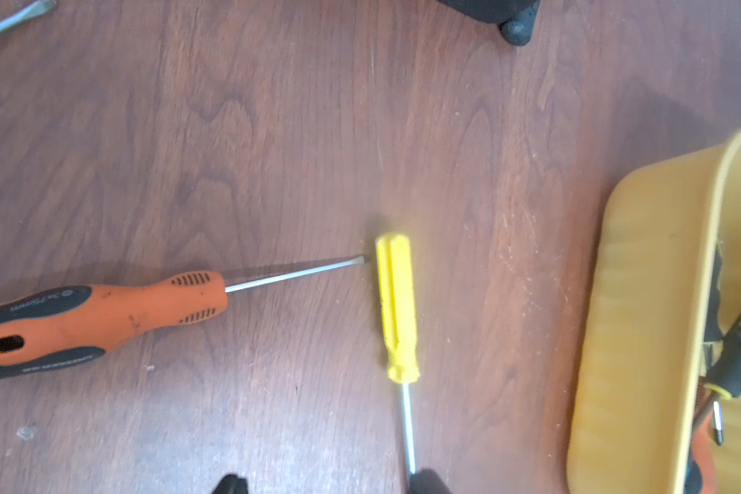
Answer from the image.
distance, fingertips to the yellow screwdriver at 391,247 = 110 millimeters
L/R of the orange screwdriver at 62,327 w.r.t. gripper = left
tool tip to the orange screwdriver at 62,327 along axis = 40 millimeters
